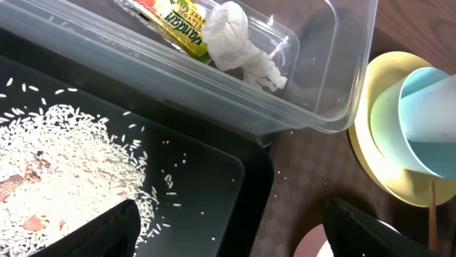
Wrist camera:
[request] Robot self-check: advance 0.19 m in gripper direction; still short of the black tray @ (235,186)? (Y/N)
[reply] N.
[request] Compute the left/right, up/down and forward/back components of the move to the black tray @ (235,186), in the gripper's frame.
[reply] Right 0.006 m, down 0.069 m, forward 0.097 m.
